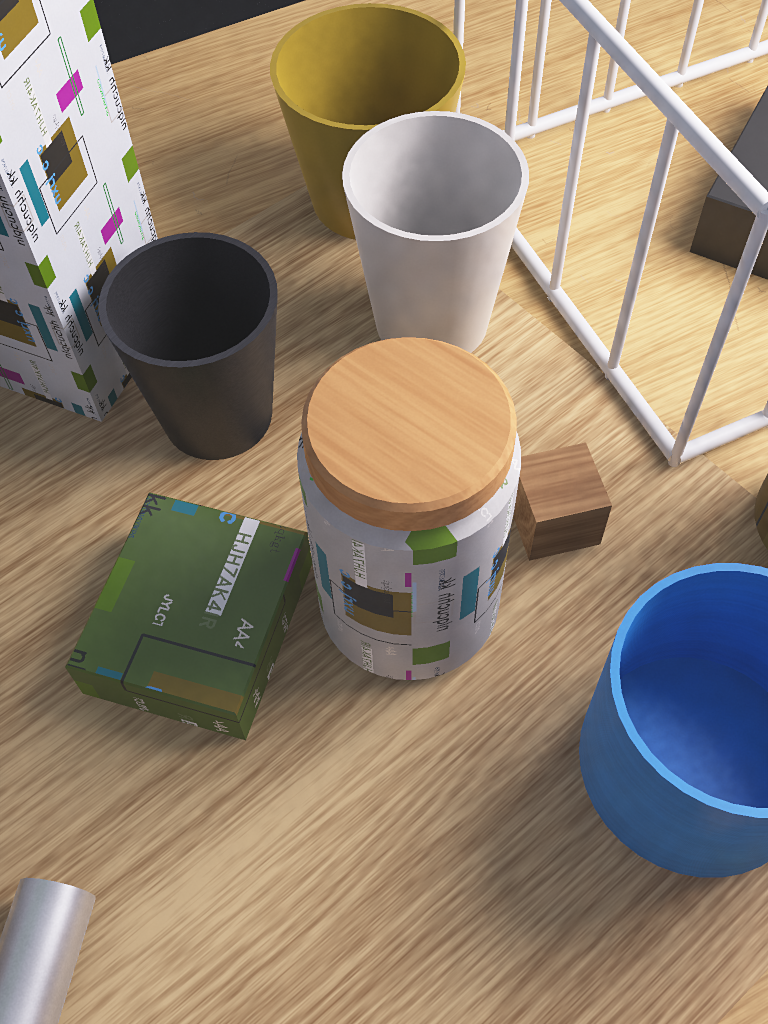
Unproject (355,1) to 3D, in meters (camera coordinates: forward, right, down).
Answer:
(0.668, -0.017, -0.310)

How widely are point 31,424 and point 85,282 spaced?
3.36 inches

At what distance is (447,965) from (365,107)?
16.31 inches

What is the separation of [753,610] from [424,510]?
14.1 centimetres

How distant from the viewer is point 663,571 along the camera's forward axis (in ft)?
1.512

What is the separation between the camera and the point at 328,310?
1.769 feet

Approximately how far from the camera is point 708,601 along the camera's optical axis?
394mm

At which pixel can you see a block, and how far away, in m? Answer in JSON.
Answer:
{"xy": [560, 502], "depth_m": 0.442}

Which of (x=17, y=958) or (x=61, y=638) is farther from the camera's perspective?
(x=61, y=638)

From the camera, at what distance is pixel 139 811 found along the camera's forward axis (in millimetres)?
413

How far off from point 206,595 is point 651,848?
0.621 feet

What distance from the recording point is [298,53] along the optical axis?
1.741 ft

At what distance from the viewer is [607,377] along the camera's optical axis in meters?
0.510

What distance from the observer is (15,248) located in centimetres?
41.6

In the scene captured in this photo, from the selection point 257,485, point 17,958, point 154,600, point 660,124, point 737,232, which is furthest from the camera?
point 660,124

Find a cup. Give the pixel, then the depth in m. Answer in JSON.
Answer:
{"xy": [358, 87], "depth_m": 0.562}

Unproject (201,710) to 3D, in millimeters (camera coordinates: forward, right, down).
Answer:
(410, -68, 74)

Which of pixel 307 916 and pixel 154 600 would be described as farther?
pixel 154 600

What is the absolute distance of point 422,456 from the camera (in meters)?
0.336
